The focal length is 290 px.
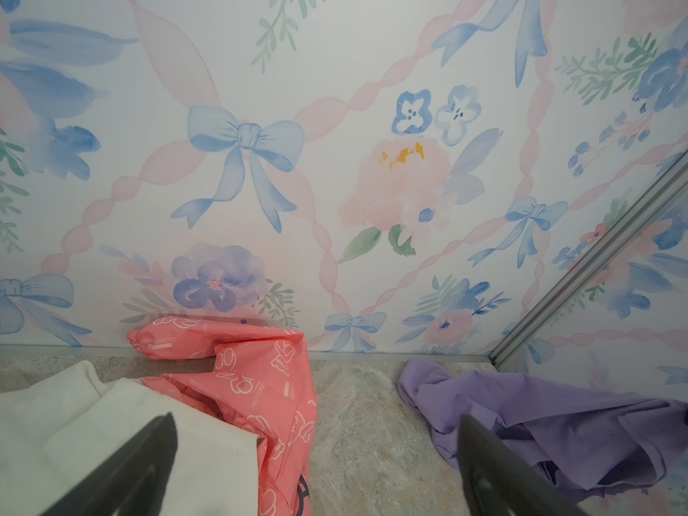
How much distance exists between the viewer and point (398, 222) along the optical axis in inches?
20.32

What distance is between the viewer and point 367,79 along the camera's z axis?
14.64 inches

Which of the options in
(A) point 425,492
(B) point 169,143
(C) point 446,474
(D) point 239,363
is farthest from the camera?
(C) point 446,474

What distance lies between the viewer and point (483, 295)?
72.2cm

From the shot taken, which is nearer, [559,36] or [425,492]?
[559,36]

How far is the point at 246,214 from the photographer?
1.357 ft

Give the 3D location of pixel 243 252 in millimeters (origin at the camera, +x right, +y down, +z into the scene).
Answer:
(-162, -8, 445)

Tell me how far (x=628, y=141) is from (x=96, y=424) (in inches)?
35.12

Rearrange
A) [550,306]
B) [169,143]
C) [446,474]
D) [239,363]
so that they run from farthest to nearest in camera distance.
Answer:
[550,306] > [446,474] > [239,363] > [169,143]

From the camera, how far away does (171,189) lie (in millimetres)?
359

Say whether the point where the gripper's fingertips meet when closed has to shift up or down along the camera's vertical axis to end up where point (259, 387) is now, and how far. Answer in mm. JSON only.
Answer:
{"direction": "down", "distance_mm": 107}

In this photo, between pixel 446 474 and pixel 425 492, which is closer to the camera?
pixel 425 492

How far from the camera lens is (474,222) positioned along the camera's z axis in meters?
0.575

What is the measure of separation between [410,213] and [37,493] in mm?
555

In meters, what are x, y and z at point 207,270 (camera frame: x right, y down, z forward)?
(-0.220, 0.019, 0.442)

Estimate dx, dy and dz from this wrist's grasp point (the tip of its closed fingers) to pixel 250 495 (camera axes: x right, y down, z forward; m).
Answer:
(-0.089, 0.182, 0.199)

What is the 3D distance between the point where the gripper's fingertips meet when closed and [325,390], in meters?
0.501

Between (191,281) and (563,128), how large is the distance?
25.50 inches

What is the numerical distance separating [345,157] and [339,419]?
42.1cm

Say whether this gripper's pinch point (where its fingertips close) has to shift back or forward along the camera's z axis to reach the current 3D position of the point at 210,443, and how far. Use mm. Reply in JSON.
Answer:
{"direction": "forward", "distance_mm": 216}

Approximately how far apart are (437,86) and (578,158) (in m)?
0.329

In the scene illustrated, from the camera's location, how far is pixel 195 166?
13.95 inches

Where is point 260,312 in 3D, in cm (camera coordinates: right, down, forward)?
(-15.9, 9.6, 52.7)

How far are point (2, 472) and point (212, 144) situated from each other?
0.373m

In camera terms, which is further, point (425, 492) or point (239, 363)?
point (425, 492)

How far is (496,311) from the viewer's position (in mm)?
778

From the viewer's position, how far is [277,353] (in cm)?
42.4
